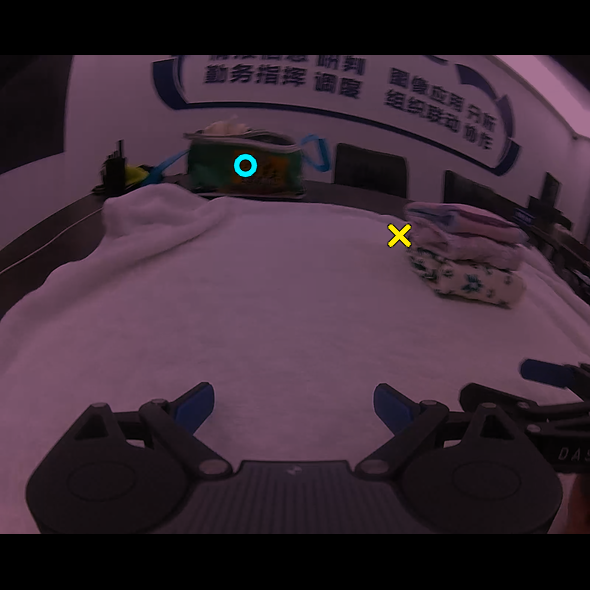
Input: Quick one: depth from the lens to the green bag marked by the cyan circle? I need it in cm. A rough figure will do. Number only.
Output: 55
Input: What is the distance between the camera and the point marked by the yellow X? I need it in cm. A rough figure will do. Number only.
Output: 49
